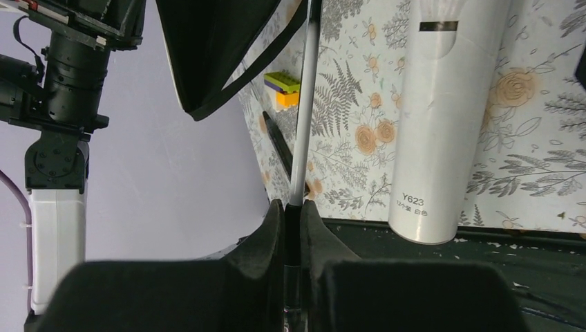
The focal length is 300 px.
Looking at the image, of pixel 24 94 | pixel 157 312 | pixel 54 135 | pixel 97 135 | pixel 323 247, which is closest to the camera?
pixel 157 312

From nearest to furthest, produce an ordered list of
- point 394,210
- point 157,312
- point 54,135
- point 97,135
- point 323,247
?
point 157,312, point 323,247, point 394,210, point 54,135, point 97,135

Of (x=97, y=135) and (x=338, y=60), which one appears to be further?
(x=97, y=135)

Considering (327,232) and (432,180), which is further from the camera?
(432,180)

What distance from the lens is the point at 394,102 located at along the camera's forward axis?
334mm

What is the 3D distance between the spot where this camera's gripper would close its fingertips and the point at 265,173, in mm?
647

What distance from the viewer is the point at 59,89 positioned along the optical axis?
342mm

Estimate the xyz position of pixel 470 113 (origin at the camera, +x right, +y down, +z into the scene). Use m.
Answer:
(0.129, -0.041, 0.220)

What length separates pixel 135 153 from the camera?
79.4cm

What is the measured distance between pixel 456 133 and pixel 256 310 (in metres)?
0.22

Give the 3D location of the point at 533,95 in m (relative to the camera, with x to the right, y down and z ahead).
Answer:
(0.174, -0.054, 0.216)

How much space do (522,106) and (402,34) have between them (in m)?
0.13

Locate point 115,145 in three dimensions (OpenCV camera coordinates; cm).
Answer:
(-47.1, -6.2, 77.6)

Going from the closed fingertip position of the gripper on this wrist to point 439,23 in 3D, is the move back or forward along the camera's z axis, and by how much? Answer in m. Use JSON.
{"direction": "forward", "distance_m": 0.047}

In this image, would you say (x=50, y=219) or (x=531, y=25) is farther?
(x=50, y=219)

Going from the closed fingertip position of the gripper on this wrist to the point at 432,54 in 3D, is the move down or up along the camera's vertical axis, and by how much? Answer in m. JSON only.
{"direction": "up", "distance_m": 0.099}

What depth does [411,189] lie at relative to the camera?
26.0cm

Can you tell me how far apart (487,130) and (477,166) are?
3.5 cm

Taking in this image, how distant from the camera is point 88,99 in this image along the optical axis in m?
0.36

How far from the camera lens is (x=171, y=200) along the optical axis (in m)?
0.82

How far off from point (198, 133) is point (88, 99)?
1.654 ft

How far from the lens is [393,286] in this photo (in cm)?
3.2

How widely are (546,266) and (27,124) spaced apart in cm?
53.7

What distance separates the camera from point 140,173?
79.4cm

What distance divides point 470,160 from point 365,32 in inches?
7.55

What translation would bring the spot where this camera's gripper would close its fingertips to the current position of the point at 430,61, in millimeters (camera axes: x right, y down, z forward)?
(96, -95, 62)

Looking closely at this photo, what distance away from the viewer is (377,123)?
368mm
